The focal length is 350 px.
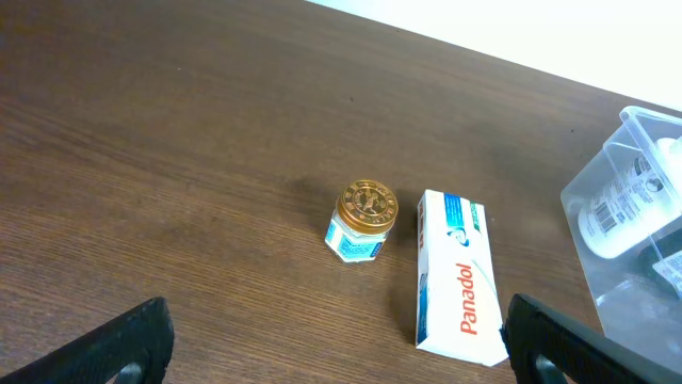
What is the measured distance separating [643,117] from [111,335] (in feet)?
1.237

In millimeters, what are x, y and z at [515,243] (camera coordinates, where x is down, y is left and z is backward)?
(45, -150, -300)

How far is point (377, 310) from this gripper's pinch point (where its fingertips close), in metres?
0.148

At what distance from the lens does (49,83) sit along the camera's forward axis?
309 millimetres

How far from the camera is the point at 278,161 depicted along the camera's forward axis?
12.00 inches

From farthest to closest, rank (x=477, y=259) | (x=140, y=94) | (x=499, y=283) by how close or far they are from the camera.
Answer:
(x=140, y=94), (x=499, y=283), (x=477, y=259)

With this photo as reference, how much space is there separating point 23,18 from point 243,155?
0.988ft

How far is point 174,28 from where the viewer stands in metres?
0.416

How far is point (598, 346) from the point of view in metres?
0.065

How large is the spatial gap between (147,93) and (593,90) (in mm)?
639

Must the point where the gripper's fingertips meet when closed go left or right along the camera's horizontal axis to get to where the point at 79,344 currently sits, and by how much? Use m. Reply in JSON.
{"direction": "left", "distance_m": 0.051}

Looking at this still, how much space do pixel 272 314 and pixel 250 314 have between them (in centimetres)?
1.3

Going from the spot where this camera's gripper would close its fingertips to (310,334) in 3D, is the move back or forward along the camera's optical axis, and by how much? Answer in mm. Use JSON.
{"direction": "forward", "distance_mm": 119}

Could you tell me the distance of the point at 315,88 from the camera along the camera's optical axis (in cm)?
39.3

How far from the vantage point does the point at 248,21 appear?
464 millimetres

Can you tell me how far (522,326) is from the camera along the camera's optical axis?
3.42 inches

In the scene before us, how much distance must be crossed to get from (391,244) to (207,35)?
0.342 meters

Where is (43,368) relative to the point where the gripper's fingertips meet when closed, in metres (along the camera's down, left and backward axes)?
(-0.003, 0.051, 0.036)

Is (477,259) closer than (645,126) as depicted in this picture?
Yes

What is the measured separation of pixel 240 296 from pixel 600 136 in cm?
49.7

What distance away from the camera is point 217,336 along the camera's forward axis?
0.663 feet

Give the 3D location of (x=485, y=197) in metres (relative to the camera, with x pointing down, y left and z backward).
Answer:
(0.005, -0.137, -0.330)

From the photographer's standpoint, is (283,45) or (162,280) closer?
(162,280)

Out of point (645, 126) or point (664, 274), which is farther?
point (645, 126)

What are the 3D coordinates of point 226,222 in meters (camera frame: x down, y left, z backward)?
(0.022, 0.085, -0.254)

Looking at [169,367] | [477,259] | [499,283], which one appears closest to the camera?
[169,367]

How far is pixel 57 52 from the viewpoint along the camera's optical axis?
34.1 centimetres
